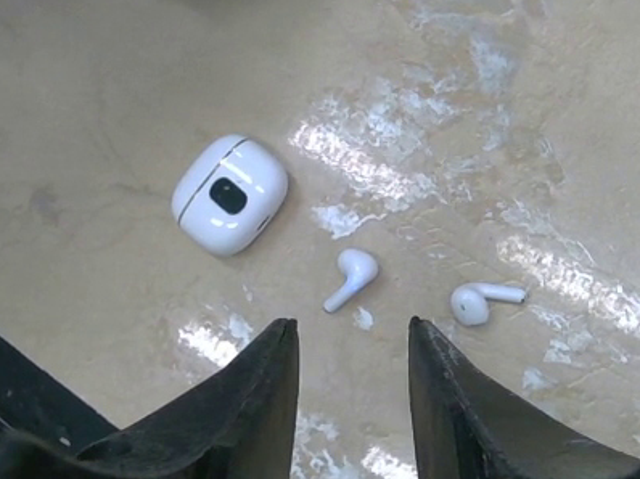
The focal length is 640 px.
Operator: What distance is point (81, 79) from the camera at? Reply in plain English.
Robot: I'd estimate 351 millimeters.
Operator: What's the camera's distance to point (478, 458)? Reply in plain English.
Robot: It's 68 millimeters away.
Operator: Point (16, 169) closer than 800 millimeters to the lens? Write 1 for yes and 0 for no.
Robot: 1
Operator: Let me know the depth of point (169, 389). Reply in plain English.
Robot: 304 millimeters, roughly.
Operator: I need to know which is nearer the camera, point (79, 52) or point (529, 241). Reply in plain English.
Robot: Point (529, 241) is nearer.
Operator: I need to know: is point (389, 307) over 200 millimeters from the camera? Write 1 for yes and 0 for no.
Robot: 1
